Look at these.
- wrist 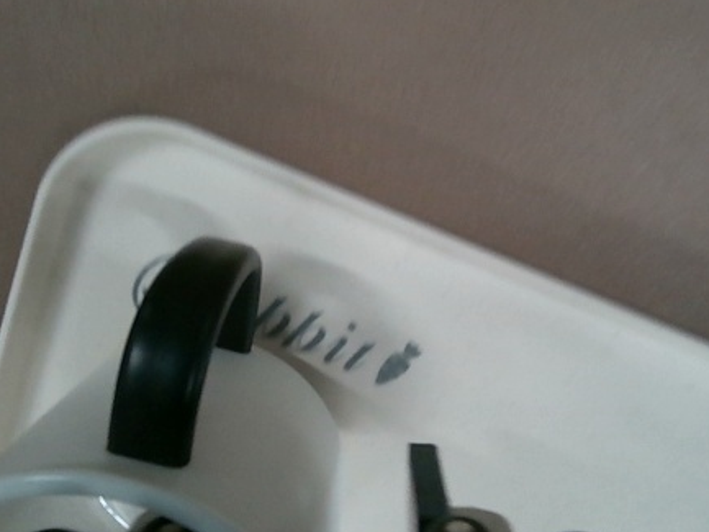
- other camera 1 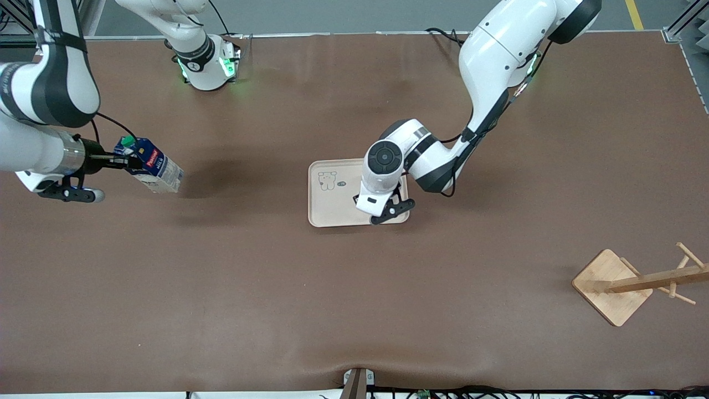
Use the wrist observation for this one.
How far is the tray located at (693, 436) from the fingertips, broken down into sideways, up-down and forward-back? 10.9 cm right / 0.6 cm up / 3.0 cm forward.
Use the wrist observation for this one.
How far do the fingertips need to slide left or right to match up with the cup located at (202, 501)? 1.9 cm left.
